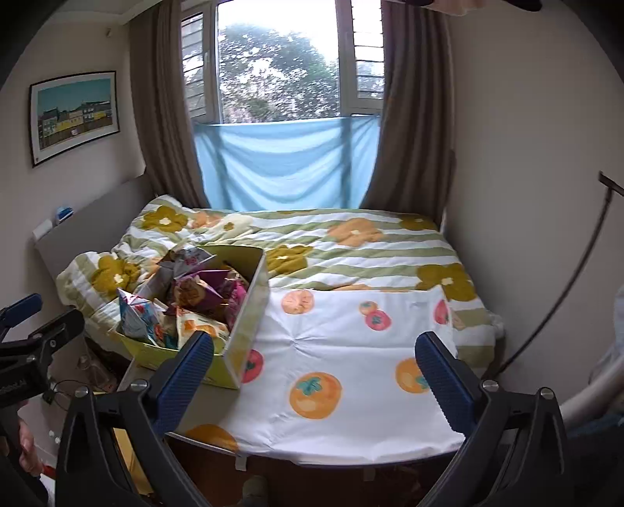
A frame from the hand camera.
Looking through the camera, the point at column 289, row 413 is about 32.3 cm away.
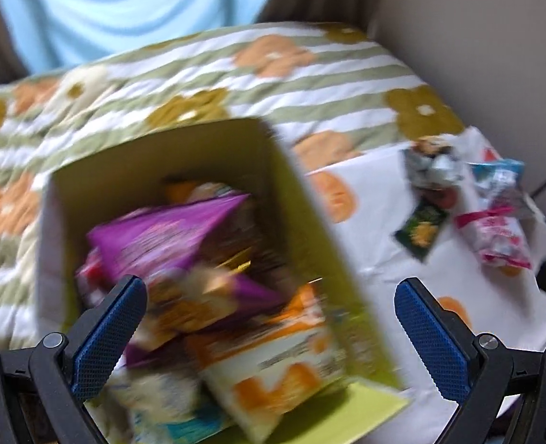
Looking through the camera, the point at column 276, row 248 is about 33.8 cm away.
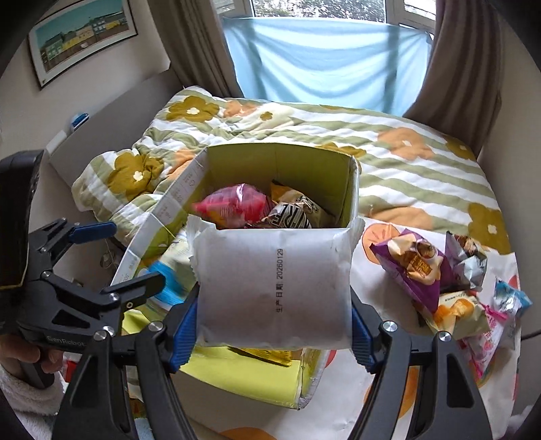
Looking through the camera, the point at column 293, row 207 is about 24.8 cm away.
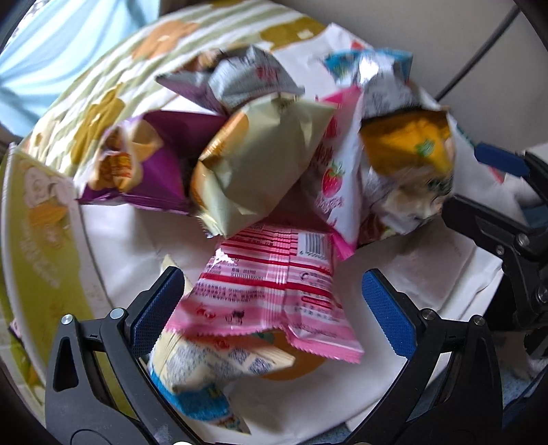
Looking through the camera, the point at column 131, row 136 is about 11.1 cm away.
